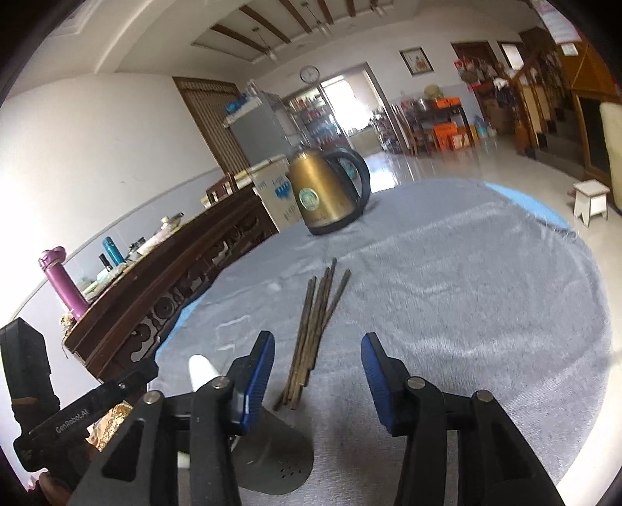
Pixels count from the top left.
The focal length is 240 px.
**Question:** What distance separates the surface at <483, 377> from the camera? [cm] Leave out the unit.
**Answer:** 15.5

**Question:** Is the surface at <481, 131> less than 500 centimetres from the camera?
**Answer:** yes

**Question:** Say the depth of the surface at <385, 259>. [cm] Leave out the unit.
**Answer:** 37.4

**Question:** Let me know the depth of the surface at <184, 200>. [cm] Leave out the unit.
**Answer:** 179.8

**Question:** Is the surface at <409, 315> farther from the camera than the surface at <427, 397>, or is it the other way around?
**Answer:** surface at <409, 315>

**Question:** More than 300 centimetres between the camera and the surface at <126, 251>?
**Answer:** no

